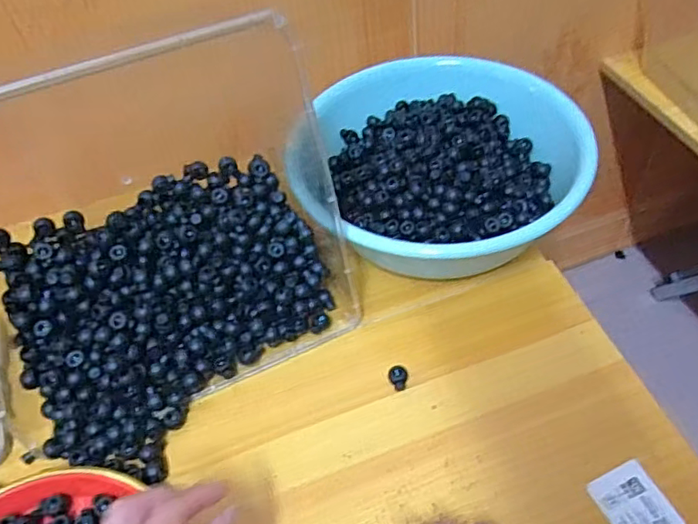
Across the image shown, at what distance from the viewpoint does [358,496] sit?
46.9 cm

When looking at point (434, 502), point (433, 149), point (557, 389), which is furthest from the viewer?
point (433, 149)

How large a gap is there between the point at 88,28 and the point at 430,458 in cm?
48.6

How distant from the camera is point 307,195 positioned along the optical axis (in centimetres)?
54.0

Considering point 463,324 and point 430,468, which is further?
point 463,324

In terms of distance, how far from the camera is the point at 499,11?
684mm

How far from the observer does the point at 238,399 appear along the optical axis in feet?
1.787

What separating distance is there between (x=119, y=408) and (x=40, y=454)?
70 mm

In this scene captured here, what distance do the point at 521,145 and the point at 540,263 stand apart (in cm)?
14.0

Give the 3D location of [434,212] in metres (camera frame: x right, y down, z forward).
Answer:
(0.082, -0.047, 0.565)

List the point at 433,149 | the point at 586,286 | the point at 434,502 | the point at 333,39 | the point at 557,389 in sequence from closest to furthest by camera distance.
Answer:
the point at 434,502
the point at 557,389
the point at 433,149
the point at 333,39
the point at 586,286

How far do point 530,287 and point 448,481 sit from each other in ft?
0.668

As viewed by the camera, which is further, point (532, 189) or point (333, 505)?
point (532, 189)

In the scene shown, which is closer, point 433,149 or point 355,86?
point 433,149

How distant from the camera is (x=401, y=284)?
592 millimetres

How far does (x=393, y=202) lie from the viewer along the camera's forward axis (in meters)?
0.583

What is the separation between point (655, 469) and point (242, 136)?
52.7 centimetres

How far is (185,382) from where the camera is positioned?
0.522m

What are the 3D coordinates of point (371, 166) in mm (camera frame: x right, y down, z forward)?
(24, -98, 615)

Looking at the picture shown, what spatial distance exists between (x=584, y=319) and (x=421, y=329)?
152mm

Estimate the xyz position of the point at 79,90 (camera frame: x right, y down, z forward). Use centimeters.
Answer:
(-26.7, -17.0, 61.6)

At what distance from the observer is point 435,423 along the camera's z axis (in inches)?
19.65

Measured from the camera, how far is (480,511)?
1.485ft
